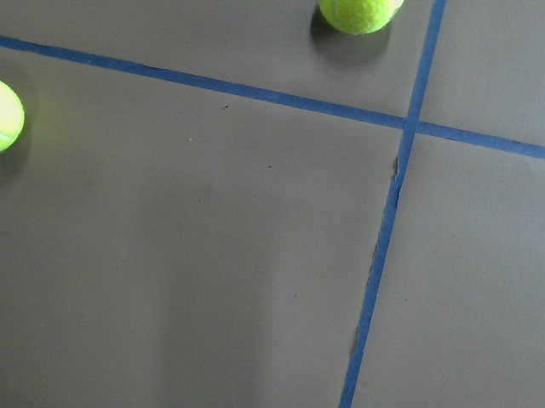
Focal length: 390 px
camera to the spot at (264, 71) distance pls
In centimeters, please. Roughly 34.3 cm.
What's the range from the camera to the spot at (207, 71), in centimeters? Roughly 34.6 cm.
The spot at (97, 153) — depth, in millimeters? Roughly 353 mm.
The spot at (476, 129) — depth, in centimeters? Roughly 33.3 cm.
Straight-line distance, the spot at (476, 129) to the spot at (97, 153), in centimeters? Roughly 33.1 cm.
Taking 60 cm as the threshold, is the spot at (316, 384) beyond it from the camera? No.
